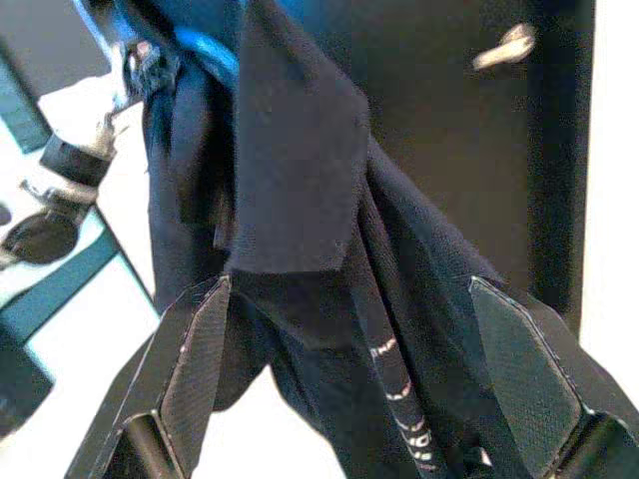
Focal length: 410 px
depth order the spot at pixel <521, 433> vs the spot at pixel <458, 285> - farther: spot at pixel <458, 285>
the spot at pixel <550, 325> / the spot at pixel <192, 310> distance (inches): 3.0
closer to viewer the spot at pixel <158, 433> vs the spot at pixel <192, 310>: spot at pixel <158, 433>
depth to the spot at pixel <550, 325> (inches): 3.2
the spot at pixel <528, 350> range from camera (inches): 3.2
the spot at pixel <528, 350> to the spot at pixel <521, 433> straight line (inches): 0.7
